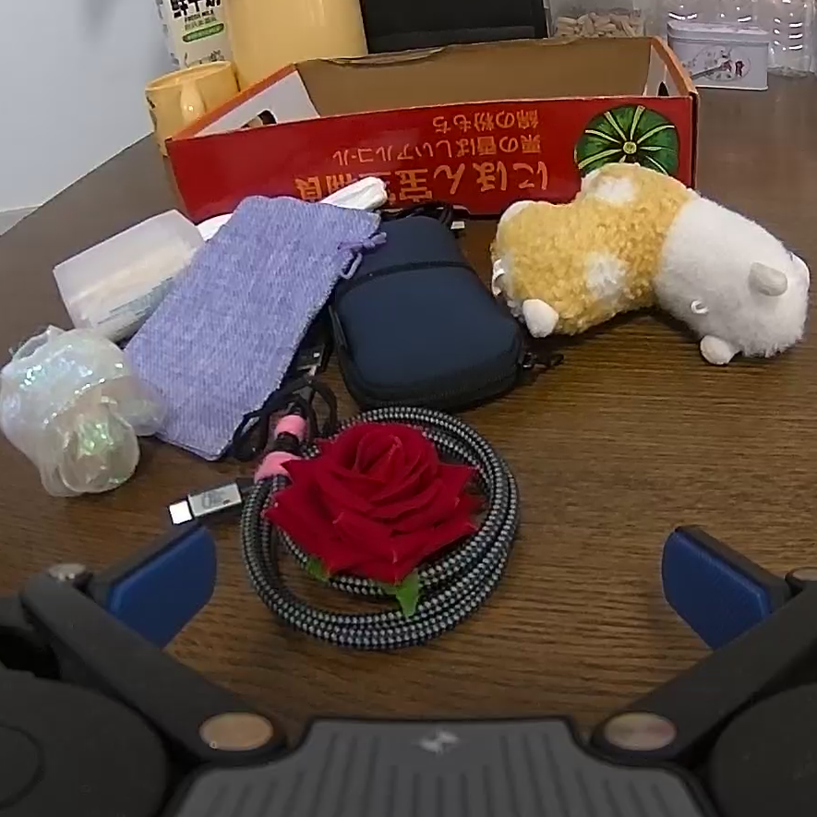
Would a small pan to the left move the iridescent bag at column 70, row 413 closer to the edge of the picture?
Options: yes | no
Answer: no
Scanning the image right to left, which of the lilac fabric pouch or the red rose at column 375, row 500 would the arm reach last?
Options: the red rose | the lilac fabric pouch
Answer: the lilac fabric pouch
In image terms, which way, left or right, should the gripper shift to go from the lilac fabric pouch over to the plush toy?
Options: left | right
Answer: right
Suppose this picture is shown in a mirrored, selfie-style preview. Does the plush toy appear on the right or left side of the red rose at column 375, row 500?
Options: left | right
Answer: left
Suppose one were moved onto the camera's line of sight to the other, both keeping their distances. Which of the plush toy or the red rose at column 375, row 500 would do the blocking?
Options: the red rose | the plush toy
Answer: the red rose
If the red rose at column 375, row 500 and the plush toy were towed in a line straight toward the camera, would the red rose at column 375, row 500 be in front?
Options: no | yes
Answer: yes
